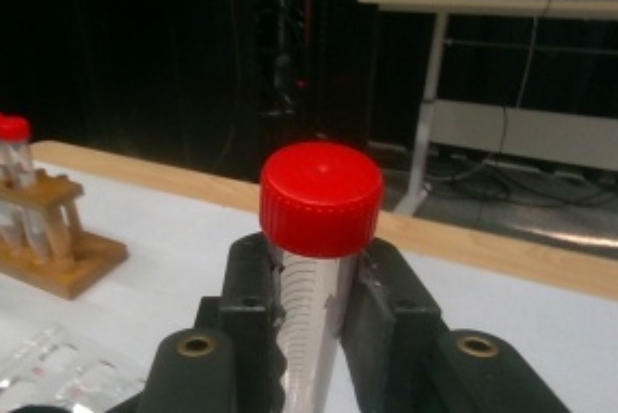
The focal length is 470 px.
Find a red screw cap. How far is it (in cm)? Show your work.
Pixel: (323, 184)
Opposite edges: (262, 200), (381, 200)
Size in pixels = 381 - 262 = 119 px
Real size ≈ 1.7 cm
Distance from the camera = focal length * real size / size in pixels = 470 * 1.7 / 119 = 6.7 cm
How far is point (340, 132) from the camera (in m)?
1.91
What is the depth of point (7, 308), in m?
0.36
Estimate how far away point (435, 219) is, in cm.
163.2
